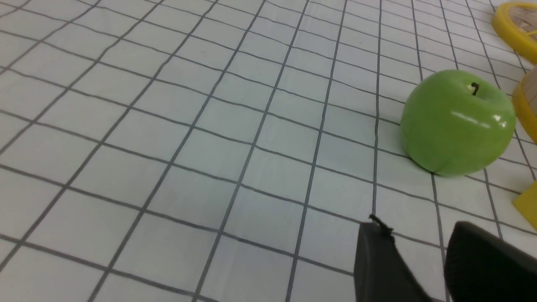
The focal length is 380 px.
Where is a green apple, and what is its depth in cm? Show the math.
Location: (457, 121)
Opposite edges: (430, 171), (482, 79)
Apparent size = sqrt((482 - 430)^2 + (171 - 79)^2) = 106 px
Actual size ≈ 7.8 cm
Depth = focal length * actual size / apparent size = 380 * 7.8 / 106 = 28.0 cm
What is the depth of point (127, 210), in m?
0.228
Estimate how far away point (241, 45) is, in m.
0.377
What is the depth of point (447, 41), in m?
0.488
